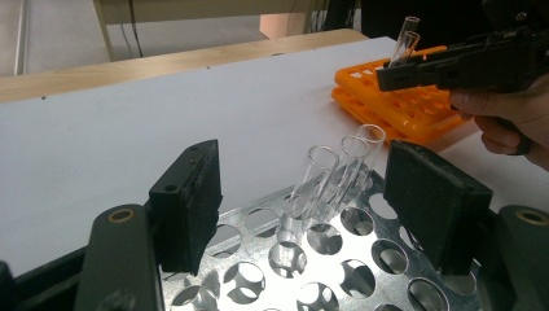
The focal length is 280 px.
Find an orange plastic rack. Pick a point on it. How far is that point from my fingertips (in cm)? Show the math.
Where the fingertips would meet: pixel (299, 171), depth: about 11.2 cm
Orange plastic rack: pixel (412, 113), depth: about 29.5 cm
Forward = object depth - fingertip depth = 29.5 - 11.2 = 18.3 cm
Right of the fingertips: about 13.7 cm
Down from the fingertips: about -5.0 cm
Straight-line distance = sqrt(forward^2 + right^2 + down^2) = sqrt(18.3^2 + 13.7^2 + (-5.0)^2) = 23.4 cm
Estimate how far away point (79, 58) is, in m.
1.72
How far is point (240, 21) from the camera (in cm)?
242.5
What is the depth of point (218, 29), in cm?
224.4
